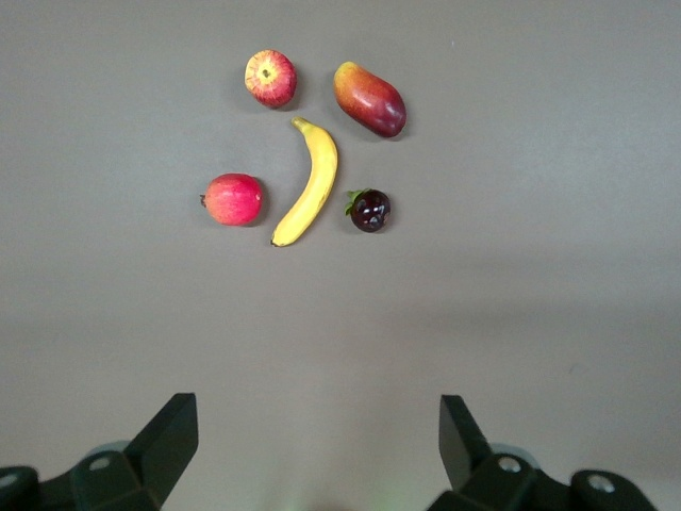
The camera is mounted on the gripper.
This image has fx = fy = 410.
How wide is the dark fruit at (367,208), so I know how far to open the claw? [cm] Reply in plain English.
Somewhere near 6.3 centimetres.
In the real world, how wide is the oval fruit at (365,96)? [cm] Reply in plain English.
Around 6.3 centimetres, I'd say.
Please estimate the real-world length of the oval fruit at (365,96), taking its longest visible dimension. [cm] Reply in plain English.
11.4 centimetres, roughly.
